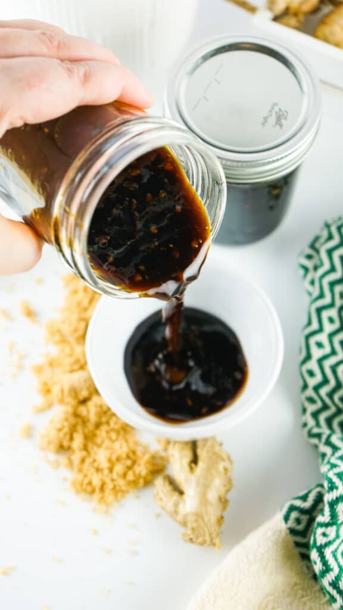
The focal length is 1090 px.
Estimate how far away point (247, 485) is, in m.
0.623
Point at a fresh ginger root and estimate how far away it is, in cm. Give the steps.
Position in the image: (196, 489)
Edge pixels: (196, 441), (197, 542)
Apparent size = sqrt((197 - 196)^2 + (542 - 441)^2) = 101 px
Physical size ≈ 5.7 cm
Depth = focal length * physical size / apparent size = 1090 * 5.7 / 101 = 61.5 cm
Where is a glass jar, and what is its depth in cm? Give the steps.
Position in the image: (249, 124)
Edge pixels: (234, 36), (267, 234)
Apparent size = sqrt((267 - 234)^2 + (234 - 36)^2) = 201 px
Physical size ≈ 11.3 cm
Depth = focal length * physical size / apparent size = 1090 * 11.3 / 201 = 61.3 cm
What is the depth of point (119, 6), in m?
0.613
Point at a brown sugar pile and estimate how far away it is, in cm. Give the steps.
Position in the image: (87, 411)
Edge pixels: (65, 279), (114, 501)
Apparent size = sqrt((114 - 65)^2 + (501 - 279)^2) = 227 px
Physical size ≈ 13.1 cm
Depth = focal length * physical size / apparent size = 1090 * 13.1 / 227 = 62.9 cm
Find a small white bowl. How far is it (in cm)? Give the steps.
Position in the image: (205, 298)
Edge pixels: (92, 371), (280, 327)
Apparent size = sqrt((280 - 92)^2 + (371 - 327)^2) = 193 px
Physical size ≈ 10.9 cm
Depth = focal length * physical size / apparent size = 1090 * 10.9 / 193 = 61.6 cm
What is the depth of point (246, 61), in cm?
62.4
